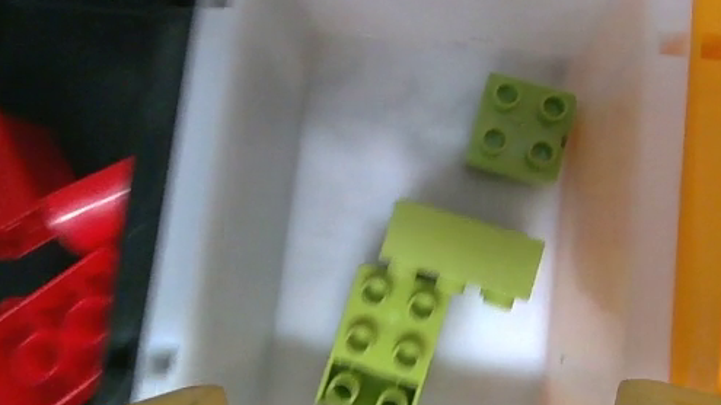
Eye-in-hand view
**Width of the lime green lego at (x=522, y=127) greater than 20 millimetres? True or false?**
true

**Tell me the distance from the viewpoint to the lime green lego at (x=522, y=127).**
I'd say 190 millimetres.

